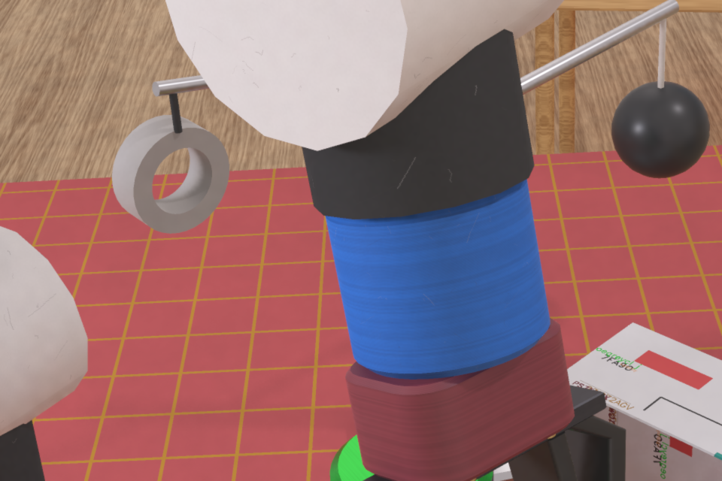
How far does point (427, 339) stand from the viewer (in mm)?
426

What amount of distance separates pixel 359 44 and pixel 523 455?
16.2 cm

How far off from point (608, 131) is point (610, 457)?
235.4cm

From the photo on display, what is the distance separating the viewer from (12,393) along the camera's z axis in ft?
2.012

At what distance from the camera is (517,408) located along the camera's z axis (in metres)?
0.446

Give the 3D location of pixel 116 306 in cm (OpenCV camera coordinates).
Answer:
(-16.4, 4.4, 102.5)

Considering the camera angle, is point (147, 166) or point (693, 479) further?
point (693, 479)

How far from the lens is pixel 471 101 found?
411 mm

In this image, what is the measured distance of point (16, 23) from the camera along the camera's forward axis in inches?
136.44

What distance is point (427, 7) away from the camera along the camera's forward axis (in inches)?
14.91

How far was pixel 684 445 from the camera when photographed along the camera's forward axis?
0.737 m

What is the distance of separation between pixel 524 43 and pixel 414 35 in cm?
284.0

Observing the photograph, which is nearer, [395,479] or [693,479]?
[395,479]

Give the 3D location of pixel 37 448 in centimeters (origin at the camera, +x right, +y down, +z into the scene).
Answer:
(-14.1, 9.1, 66.4)

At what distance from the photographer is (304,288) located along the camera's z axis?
1030mm

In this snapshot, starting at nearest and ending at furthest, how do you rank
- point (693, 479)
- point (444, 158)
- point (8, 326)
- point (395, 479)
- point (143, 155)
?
1. point (444, 158)
2. point (395, 479)
3. point (8, 326)
4. point (143, 155)
5. point (693, 479)

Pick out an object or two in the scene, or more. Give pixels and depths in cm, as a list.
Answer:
- ball [660,129]: 86.5 cm

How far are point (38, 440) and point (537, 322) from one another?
531 mm
